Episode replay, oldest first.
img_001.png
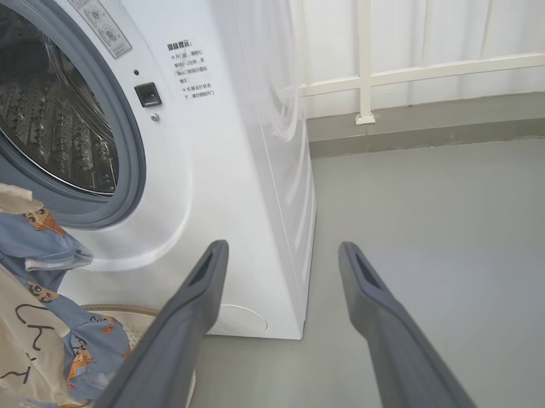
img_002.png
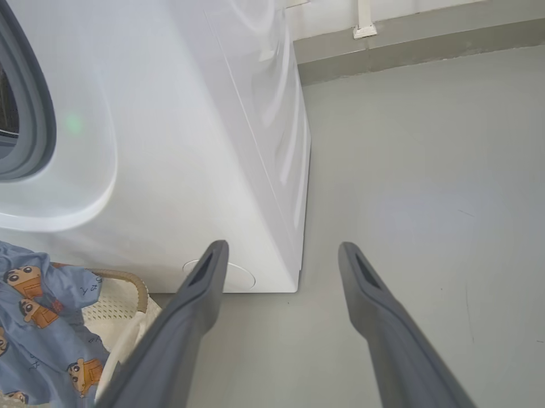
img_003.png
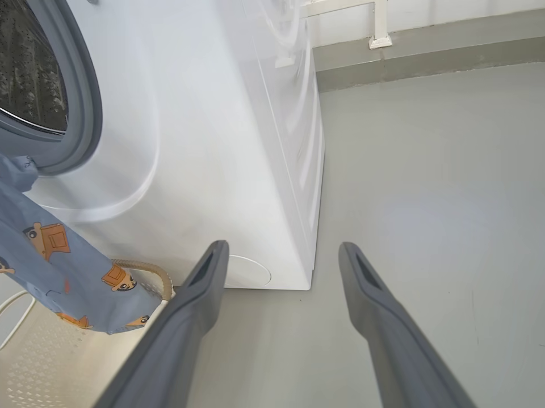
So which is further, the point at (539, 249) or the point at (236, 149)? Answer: point at (539, 249)
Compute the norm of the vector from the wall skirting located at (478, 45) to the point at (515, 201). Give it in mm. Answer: 510
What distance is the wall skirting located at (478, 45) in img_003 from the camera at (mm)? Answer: 704
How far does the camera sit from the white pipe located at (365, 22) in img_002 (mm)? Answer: 799
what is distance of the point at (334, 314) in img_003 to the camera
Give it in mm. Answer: 412
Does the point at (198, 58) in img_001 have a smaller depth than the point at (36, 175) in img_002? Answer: yep
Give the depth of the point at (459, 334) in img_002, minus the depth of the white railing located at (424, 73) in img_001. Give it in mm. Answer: -555
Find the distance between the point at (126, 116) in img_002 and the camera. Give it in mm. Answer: 206
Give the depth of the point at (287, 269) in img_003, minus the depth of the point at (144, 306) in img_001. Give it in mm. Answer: -104
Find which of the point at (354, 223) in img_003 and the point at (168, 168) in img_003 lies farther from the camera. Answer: point at (354, 223) in img_003
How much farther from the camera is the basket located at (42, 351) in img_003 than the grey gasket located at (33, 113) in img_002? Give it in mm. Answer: 207
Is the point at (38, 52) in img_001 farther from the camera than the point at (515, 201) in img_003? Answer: yep
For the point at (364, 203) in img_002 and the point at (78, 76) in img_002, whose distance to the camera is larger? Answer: point at (364, 203) in img_002
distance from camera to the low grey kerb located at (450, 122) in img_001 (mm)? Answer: 870
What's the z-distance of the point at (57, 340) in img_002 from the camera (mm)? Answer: 319
